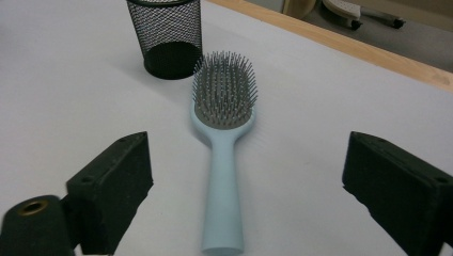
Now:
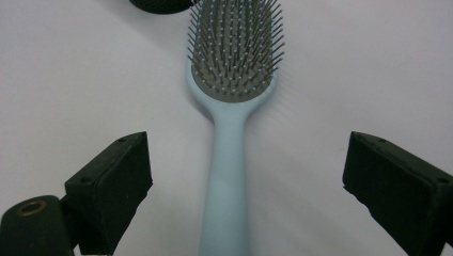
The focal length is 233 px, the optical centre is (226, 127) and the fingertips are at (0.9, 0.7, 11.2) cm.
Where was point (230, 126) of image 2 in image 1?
[223, 146]
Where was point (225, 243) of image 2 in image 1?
[223, 230]
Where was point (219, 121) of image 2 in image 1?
[215, 143]
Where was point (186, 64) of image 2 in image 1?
[190, 106]
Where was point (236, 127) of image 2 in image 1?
[228, 147]
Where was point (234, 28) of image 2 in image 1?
[223, 81]
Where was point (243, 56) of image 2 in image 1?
[230, 96]
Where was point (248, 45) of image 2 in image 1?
[233, 90]
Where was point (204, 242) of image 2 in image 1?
[205, 235]
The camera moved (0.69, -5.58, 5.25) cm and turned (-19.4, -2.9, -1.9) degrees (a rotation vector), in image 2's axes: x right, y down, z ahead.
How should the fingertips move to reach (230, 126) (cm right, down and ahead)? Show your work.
Same point in image 1: (223, 146)
Lens distortion: small
Without the rotation = (223, 146) rotated by (19.4, 2.9, 1.9) degrees = (236, 66)
Parallax in y = 66 - 126 = -60 px
Pixels from centre = 66 - 127 = -61 px
Depth = (focal length * move down - pixels from centre * move ahead) / parallax = (233 * (-5.58) - (-61) * 5.25) / (-60) = (-1300.14 - (-320.25)) / (-60) = -979.89 / (-60) = 16.3 cm
Right of the camera = (x - centre x) * depth / focal length = (230 - 226) * 16.3 / 233 = 0.3 cm
Down from the camera = (y - centre y) * depth / focal length = (126 - 127) * 16.3 / 233 = -0.1 cm
Offset = (right, down, depth) - fingertips = (0.3, -0.1, 16.3) - (0.9, 0.7, 11.2) = (-0.6, -0.8, 5.1) cm
Between the fingers? no
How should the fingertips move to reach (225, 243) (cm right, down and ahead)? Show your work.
Same point in image 1: (223, 230)
Lens distortion: small
Without the rotation = (223, 230) rotated by (19.4, 2.9, 1.9) degrees = (233, 145)
Parallax in y = 145 - 243 = -98 px
Pixels from centre = 145 - 127 = 18 px
Depth = (focal length * move down - pixels from centre * move ahead) / parallax = (233 * (-5.58) - 18 * 5.25) / (-98) = (-1300.14 - 94.5) / (-98) = -1394.64 / (-98) = 14.2 cm
Right of the camera = (x - centre x) * depth / focal length = (225 - 226) * 14.2 / 233 = -0.1 cm
Down from the camera = (y - centre y) * depth / focal length = (243 - 127) * 14.2 / 233 = 7.1 cm
Offset = (right, down, depth) - fingertips = (-0.1, 7.1, 14.2) - (0.9, 0.7, 11.2) = (-1.0, 6.4, 3.0) cm
Between the fingers? no
